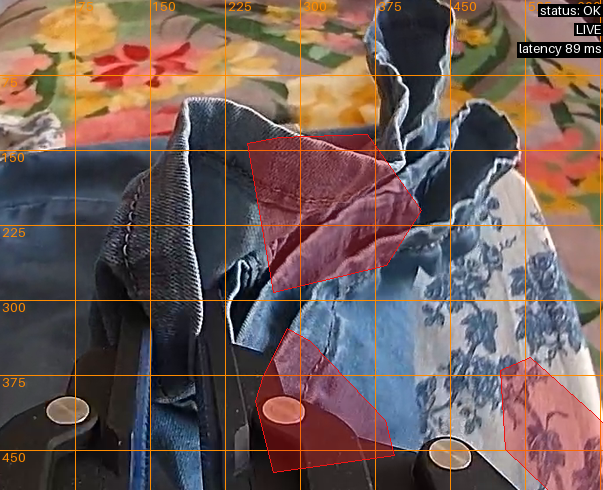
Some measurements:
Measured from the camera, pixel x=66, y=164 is 27cm away.
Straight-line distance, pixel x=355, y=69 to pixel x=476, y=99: 23cm.
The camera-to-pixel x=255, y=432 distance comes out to 8cm.
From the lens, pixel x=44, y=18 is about 109cm away.
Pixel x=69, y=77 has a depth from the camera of 95cm.
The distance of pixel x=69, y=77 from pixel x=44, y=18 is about 29cm.
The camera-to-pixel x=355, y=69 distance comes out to 93cm.
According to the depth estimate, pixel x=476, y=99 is 84cm from the camera.
